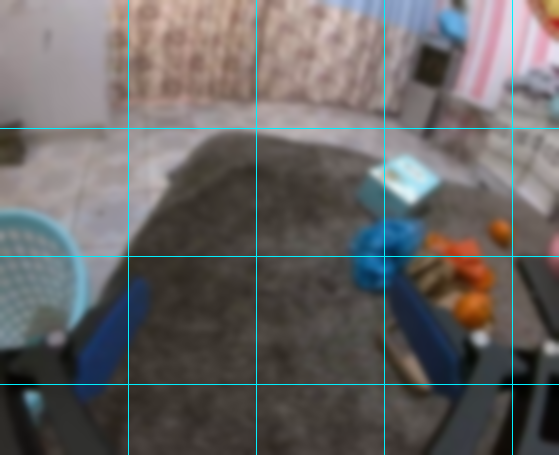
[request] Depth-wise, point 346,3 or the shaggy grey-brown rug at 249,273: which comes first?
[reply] The shaggy grey-brown rug at 249,273
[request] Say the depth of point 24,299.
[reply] Roughly 28.5 cm
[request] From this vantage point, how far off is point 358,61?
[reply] Roughly 231.4 cm
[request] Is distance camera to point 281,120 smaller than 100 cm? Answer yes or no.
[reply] No
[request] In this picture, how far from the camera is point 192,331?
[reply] Roughly 20.0 cm
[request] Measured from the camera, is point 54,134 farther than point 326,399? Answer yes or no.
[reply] Yes
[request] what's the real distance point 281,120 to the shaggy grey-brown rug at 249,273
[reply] Roughly 197.0 cm
